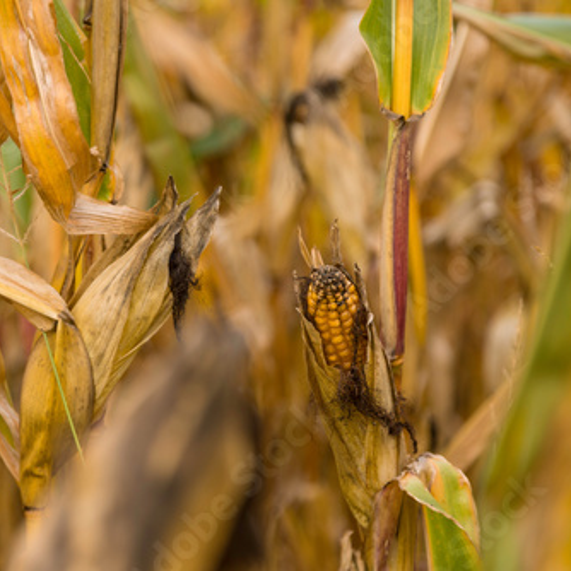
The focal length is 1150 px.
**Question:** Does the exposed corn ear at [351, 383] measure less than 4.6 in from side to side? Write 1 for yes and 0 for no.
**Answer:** 1

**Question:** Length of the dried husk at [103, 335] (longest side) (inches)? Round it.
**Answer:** 10 in

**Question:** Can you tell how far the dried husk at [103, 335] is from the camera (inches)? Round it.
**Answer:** 32 in

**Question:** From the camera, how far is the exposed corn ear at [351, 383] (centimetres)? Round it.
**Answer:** 84 cm

